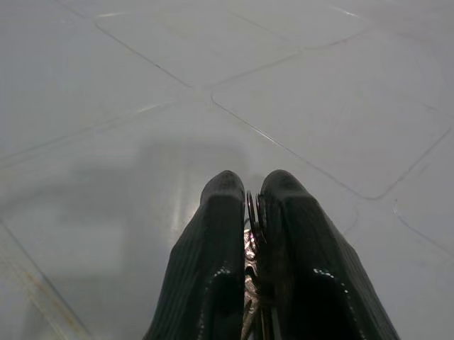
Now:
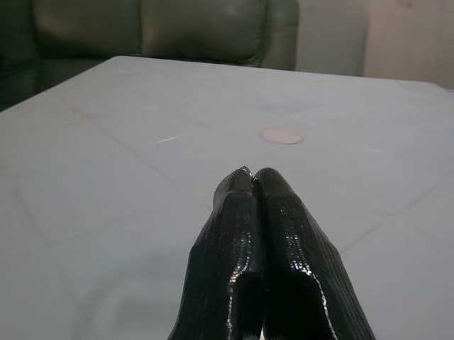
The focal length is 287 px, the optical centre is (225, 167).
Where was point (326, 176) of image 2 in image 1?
[263, 20]
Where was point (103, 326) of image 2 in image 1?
out of view
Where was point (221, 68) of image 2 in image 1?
out of view
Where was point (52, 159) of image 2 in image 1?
out of view
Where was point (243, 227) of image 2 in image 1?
on the gripper
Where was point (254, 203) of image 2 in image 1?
on the gripper
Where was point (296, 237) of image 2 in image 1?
on the gripper
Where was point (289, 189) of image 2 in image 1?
on the gripper
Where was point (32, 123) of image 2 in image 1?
out of view
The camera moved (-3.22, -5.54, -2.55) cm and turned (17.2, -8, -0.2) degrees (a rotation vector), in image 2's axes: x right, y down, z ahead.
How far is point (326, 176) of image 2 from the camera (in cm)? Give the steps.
In image 1: (263, 20)
Lens distortion: small
With the camera's turn undone = (263, 20) rotated by (-17.2, 8, 0.2) degrees = (300, 115)
Shift in y = 115 - 176 = -61 px
Pixels from centre = 115 - 167 = -52 px
Depth = (focal length * move down - pixels from centre * move ahead) / shift = (287 * (-5.54) - (-52) * (-2.55)) / (-61) = (-1589.98 - 132.6) / (-61) = -1722.58 / (-61) = 28.2 cm
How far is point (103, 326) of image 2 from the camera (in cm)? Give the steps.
In image 1: out of view, so can't triangulate
Depth by eye ≈ 14.4 cm
